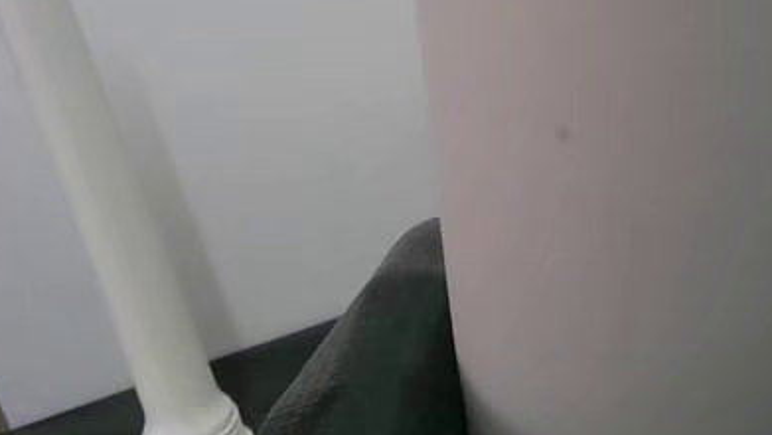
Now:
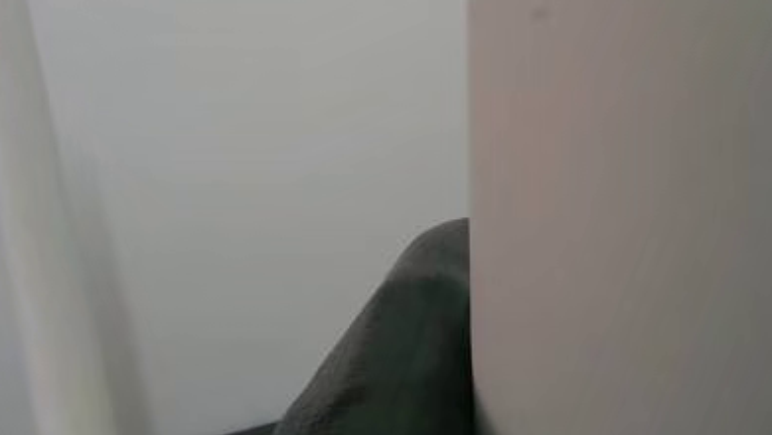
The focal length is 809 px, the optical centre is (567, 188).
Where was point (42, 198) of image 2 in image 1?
[74, 82]
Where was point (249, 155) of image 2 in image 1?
[286, 39]
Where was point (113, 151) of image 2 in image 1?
[148, 46]
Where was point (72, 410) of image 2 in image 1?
[141, 297]
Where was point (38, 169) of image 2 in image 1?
[64, 51]
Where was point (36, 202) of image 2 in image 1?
[68, 87]
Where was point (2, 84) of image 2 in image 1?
out of view
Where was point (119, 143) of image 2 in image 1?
[152, 37]
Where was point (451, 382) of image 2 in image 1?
on the gripper
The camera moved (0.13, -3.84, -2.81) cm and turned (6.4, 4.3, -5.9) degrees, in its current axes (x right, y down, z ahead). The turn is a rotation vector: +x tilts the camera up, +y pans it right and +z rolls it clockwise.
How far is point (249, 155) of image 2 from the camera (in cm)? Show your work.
In image 1: (286, 39)
Lens distortion: small
Corrected for the turn = (286, 39) rotated by (-6.4, -4.3, 5.9) degrees = (234, 96)
Disparity in y = 96 - 155 = -59 px
Pixels from centre = 96 - 188 = -92 px
Depth = (focal length · move down - pixels from centre · move ahead) / disparity = (809 · (-3.84) - (-92) · (-2.81)) / (-59) = (-3106.56 - 258.52) / (-59) = -3365.08 / (-59) = 57.0 cm
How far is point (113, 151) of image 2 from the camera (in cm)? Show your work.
In image 1: (148, 46)
Lens distortion: small
Corrected for the turn = (148, 46) rotated by (-6.4, -4.3, 5.9) degrees = (89, 87)
Disparity in y = 87 - 151 = -64 px
Pixels from centre = 87 - 188 = -101 px
Depth = (focal length · move down - pixels from centre · move ahead) / disparity = (809 · (-3.84) - (-101) · (-2.81)) / (-64) = (-3106.56 - 283.81) / (-64) = -3390.37 / (-64) = 53.0 cm
